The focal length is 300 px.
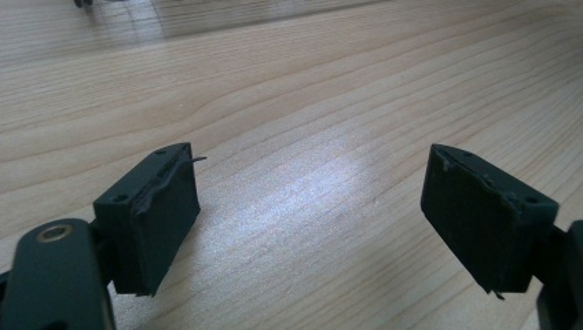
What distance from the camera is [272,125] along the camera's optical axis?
0.453 ft

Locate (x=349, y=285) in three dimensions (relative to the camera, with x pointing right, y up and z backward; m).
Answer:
(0.021, -0.043, -0.108)

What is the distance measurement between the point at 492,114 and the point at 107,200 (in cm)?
19.2

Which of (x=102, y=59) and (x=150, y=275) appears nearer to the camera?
(x=150, y=275)

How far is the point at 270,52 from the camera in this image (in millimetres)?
163

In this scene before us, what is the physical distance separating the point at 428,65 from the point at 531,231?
0.146 meters

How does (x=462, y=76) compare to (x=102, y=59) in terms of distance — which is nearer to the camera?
(x=102, y=59)

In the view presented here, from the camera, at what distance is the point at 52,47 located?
13.8 cm

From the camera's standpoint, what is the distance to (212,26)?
0.541 feet

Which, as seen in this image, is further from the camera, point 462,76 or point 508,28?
point 508,28

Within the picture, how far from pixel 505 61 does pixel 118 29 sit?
0.785ft

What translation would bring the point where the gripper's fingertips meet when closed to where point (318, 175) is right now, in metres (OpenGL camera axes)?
(0.007, -0.009, -0.021)

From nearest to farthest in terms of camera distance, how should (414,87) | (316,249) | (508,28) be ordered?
(316,249) → (414,87) → (508,28)

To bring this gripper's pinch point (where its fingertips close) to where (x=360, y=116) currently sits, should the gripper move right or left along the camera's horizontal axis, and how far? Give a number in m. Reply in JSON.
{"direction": "right", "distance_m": 0.030}

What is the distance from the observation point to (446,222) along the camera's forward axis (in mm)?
88

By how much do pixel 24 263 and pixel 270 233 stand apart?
71mm

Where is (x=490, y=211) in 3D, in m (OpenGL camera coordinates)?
(0.047, -0.011, -0.070)

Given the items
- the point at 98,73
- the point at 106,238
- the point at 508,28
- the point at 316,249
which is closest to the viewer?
the point at 106,238

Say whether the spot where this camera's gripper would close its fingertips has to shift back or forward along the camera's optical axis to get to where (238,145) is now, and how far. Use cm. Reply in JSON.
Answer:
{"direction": "forward", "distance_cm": 2.2}

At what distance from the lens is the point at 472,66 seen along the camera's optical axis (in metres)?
0.192

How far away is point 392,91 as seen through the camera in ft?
0.541

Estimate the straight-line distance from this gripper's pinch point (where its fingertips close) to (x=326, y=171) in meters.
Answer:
0.027

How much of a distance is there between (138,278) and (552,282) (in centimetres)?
8.9

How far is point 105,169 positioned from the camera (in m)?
0.113

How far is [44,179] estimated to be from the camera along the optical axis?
10.7 centimetres

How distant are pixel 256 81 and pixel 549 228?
126 mm

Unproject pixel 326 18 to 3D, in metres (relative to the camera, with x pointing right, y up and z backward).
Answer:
(0.022, 0.093, -0.188)
